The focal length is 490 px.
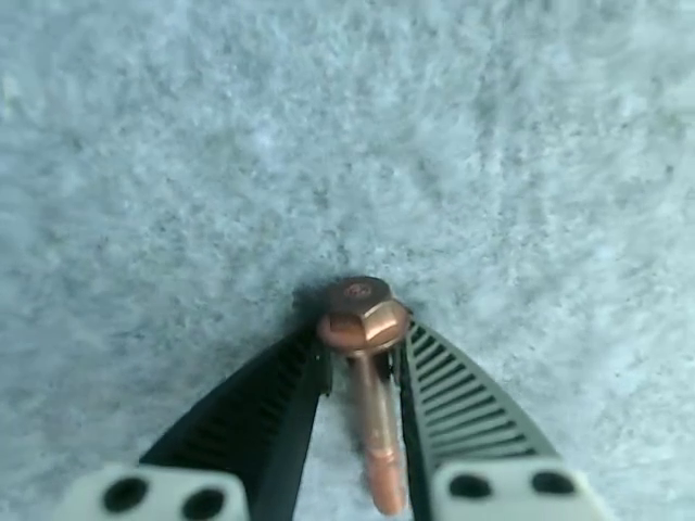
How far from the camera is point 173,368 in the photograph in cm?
11.4

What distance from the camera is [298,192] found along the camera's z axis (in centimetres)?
10.4

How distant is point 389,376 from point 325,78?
69 millimetres

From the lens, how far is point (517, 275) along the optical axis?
0.398 feet

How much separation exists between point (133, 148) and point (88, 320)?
4.0cm

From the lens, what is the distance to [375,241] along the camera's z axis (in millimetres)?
111

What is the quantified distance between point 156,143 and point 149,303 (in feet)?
0.114

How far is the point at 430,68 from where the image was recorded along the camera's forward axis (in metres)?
0.099

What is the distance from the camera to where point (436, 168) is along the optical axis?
107 millimetres

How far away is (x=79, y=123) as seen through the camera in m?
0.091

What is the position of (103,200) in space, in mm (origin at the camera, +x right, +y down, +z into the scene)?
(-48, -12, 97)

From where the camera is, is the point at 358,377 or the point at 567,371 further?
the point at 567,371

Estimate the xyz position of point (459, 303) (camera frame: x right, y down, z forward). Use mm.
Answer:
(28, 11, 122)

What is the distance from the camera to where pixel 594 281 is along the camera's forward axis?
0.126 m

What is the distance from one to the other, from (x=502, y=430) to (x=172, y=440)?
0.059 m

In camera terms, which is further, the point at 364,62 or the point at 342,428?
the point at 342,428
